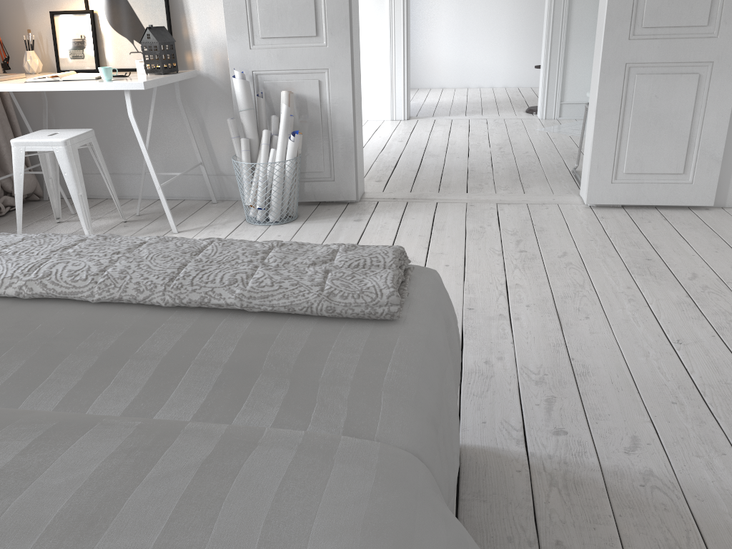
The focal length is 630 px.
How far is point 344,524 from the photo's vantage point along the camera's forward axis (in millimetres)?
688

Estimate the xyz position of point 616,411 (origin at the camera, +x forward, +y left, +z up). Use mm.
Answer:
(1778, -703, -390)

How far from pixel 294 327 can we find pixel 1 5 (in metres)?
3.64

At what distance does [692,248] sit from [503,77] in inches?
257

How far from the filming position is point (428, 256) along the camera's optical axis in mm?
2928

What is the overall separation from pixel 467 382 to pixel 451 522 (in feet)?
3.81

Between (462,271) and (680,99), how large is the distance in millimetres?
1571

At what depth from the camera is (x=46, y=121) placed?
3.84 metres

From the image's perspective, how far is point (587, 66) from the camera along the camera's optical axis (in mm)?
6113

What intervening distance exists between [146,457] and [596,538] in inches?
40.6

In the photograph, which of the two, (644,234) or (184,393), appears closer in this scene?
(184,393)

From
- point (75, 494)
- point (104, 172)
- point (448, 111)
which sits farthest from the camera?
point (448, 111)

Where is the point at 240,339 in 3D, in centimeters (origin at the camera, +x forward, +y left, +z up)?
(108, 21, -11)

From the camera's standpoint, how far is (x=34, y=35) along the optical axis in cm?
372

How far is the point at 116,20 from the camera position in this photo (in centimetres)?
355

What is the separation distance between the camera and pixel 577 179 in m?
4.15

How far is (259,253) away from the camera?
1.32 m

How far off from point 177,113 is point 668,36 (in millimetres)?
2710

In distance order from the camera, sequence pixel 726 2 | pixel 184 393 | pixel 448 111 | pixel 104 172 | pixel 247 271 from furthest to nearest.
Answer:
pixel 448 111 → pixel 104 172 → pixel 726 2 → pixel 247 271 → pixel 184 393

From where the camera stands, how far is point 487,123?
6.23m

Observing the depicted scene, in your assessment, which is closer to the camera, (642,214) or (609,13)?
(609,13)

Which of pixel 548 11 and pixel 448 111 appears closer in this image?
pixel 548 11

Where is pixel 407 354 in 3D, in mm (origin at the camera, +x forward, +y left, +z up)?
(1054, -70, -137)
